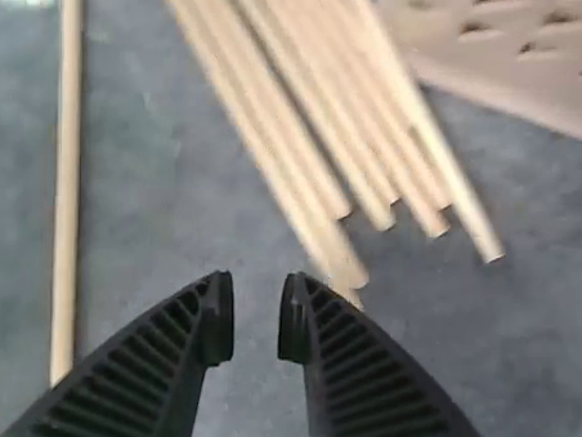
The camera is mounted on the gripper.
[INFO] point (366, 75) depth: 185 mm
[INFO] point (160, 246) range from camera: 185 mm
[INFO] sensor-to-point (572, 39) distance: 140 mm
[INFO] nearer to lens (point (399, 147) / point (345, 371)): Point (345, 371)
